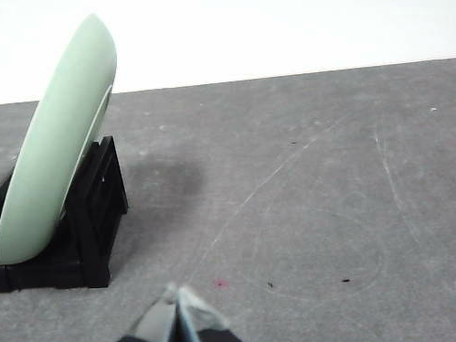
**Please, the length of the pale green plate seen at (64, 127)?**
Roughly 17.1 centimetres at its longest.

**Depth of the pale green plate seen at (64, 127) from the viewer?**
I'd estimate 23.4 centimetres.

